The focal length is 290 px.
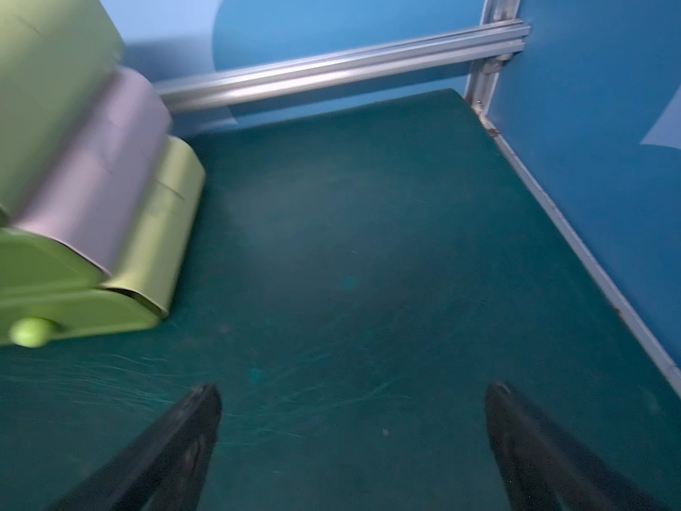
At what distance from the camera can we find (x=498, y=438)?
0.095 m

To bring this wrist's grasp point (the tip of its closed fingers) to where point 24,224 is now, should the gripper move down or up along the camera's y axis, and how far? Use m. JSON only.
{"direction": "up", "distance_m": 0.068}

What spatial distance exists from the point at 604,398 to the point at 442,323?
13.1 centimetres

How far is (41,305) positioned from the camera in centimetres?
25.3

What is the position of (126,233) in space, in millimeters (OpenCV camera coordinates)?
(-198, -19, 266)

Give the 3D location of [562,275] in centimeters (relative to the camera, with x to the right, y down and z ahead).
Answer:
(22.3, 1.8, 28.5)

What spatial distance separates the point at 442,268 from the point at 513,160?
0.252 meters

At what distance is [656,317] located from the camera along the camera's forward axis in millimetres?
283

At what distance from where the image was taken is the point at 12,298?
0.801 ft

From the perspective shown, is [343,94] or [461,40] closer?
[461,40]

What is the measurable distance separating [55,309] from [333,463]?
0.900 feet

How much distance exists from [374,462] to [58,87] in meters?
0.359

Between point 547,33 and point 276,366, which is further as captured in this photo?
point 547,33

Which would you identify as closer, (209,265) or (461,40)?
(209,265)

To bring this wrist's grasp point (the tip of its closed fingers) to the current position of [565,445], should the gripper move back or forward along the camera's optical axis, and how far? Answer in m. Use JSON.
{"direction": "back", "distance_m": 0.027}

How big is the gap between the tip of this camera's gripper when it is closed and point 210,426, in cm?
4.8

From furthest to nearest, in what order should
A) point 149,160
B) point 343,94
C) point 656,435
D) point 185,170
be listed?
1. point 343,94
2. point 185,170
3. point 149,160
4. point 656,435

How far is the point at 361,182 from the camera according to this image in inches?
15.13

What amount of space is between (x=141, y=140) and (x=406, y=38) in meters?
0.366

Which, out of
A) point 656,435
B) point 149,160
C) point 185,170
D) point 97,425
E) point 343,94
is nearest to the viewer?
point 656,435

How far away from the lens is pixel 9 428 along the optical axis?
0.858ft

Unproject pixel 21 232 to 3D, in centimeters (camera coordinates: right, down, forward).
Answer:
(-21.3, -1.4, 19.2)

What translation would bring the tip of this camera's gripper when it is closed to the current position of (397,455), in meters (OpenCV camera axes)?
(0.038, 0.094, 0.127)

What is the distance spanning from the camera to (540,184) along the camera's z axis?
40.3cm

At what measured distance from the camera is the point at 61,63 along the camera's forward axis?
221 mm

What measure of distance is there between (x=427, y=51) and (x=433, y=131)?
0.099 m

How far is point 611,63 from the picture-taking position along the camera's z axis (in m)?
0.290
